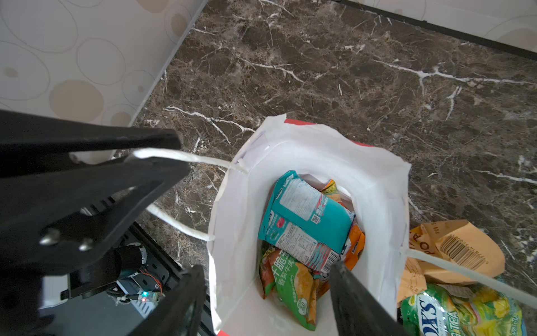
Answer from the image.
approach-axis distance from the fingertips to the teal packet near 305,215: 19.1 centimetres
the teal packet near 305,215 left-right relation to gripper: right
